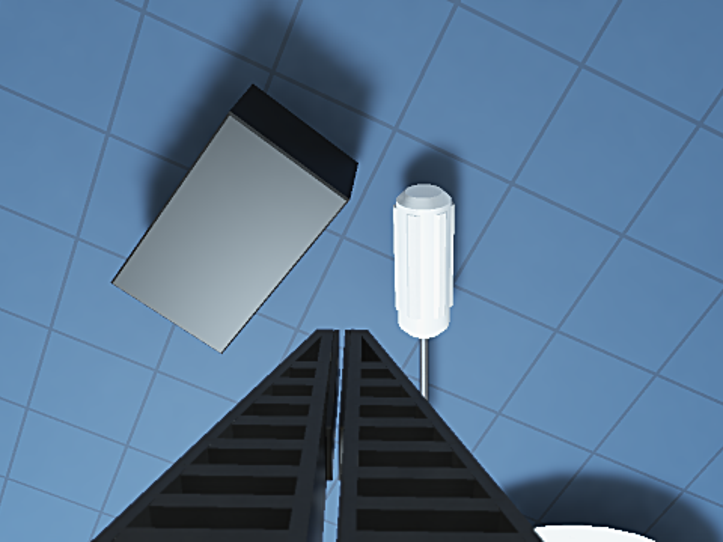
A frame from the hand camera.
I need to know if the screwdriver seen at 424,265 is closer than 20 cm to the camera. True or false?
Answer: false
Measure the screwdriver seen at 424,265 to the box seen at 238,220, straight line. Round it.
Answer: roughly 6 cm
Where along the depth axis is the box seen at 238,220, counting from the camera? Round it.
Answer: roughly 23 cm
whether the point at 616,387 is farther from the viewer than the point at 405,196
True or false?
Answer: true
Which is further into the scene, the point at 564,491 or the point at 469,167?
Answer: the point at 564,491
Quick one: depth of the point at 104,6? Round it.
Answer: roughly 24 cm
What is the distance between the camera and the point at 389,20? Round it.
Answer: roughly 23 cm
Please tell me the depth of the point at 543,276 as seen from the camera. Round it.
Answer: roughly 27 cm
